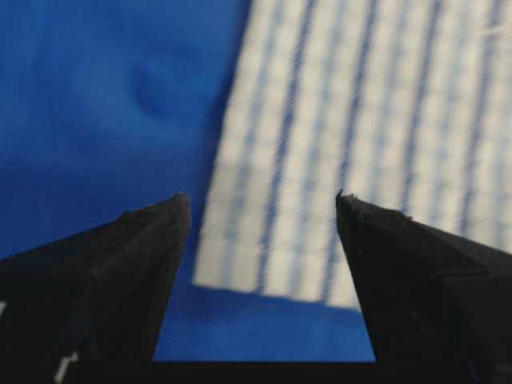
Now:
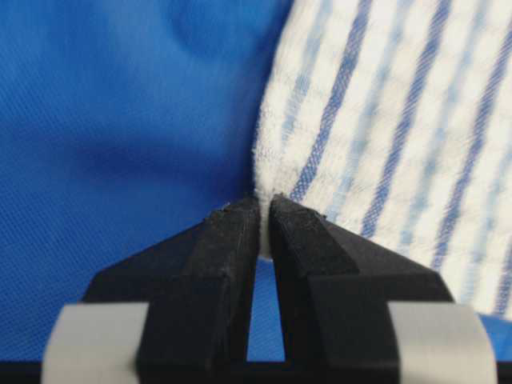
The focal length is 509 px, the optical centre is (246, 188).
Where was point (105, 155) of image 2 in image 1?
[81, 205]
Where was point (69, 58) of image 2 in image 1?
[49, 126]
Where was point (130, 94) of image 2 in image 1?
[102, 153]
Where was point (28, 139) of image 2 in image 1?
[15, 194]
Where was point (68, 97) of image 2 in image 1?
[49, 157]
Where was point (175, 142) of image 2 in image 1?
[141, 191]
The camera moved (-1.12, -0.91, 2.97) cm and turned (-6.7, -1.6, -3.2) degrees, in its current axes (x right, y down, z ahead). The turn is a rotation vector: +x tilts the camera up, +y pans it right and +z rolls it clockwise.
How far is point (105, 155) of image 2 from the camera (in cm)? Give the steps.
Match in image 1: (81, 205)
Lens distortion: small
Corrected for the turn = (81, 205) rotated by (6.7, 1.6, 3.2) degrees = (97, 137)
Parallax in y = 137 - 155 = -18 px
Pixels from centre = 137 - 188 = -51 px
Depth = (focal length * move down - pixels from centre * move ahead) / parallax = (509 * (-0.91) - (-51) * 2.97) / (-18) = (-463.19 - (-151.47)) / (-18) = -311.72 / (-18) = 17.3 cm
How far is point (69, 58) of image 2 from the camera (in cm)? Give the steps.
Match in image 1: (49, 126)
Lens distortion: small
Corrected for the turn = (49, 126) rotated by (6.7, 1.6, 3.2) degrees = (66, 55)
Parallax in x = 66 - 69 = -3 px, too small to triangulate
Depth ≈ 16.1 cm
